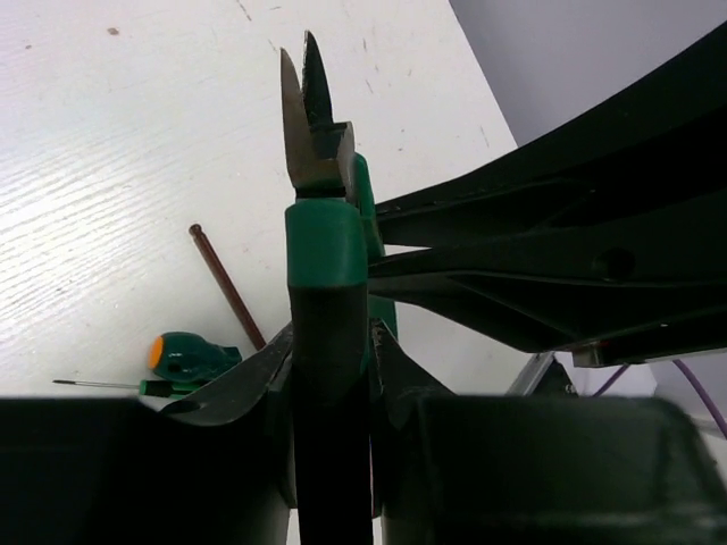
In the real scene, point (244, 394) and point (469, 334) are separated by 43.5 cm, point to point.
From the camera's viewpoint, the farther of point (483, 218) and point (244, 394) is point (483, 218).
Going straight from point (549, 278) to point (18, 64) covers 34.2 cm.
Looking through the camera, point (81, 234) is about 29.2 cm away.
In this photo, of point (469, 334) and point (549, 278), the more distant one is point (469, 334).
